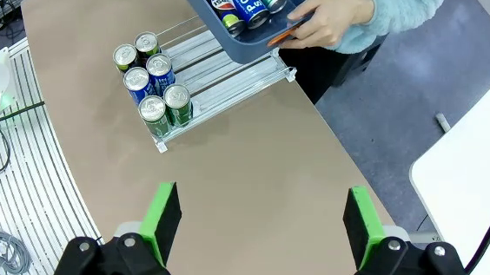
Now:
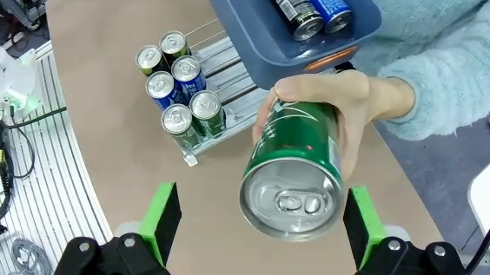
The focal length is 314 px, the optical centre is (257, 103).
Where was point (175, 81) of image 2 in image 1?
[150, 75]
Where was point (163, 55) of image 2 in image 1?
[137, 53]
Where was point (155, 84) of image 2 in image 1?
[132, 78]
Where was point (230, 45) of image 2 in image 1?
[193, 46]
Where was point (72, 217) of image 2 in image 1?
[49, 209]
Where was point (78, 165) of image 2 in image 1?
[54, 158]
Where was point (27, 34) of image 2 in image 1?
out of view
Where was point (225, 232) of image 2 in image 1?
[194, 210]
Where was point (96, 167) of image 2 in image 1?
[75, 157]
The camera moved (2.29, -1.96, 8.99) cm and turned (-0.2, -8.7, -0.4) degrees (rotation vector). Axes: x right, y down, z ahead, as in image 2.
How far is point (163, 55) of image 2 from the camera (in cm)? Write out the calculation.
In image 1: (137, 53)
Lens distortion: too large to triangulate
Depth ≈ 58.5 cm
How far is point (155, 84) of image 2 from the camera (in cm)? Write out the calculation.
In image 1: (132, 78)
Lens distortion: too large to triangulate
Depth ≈ 52.7 cm
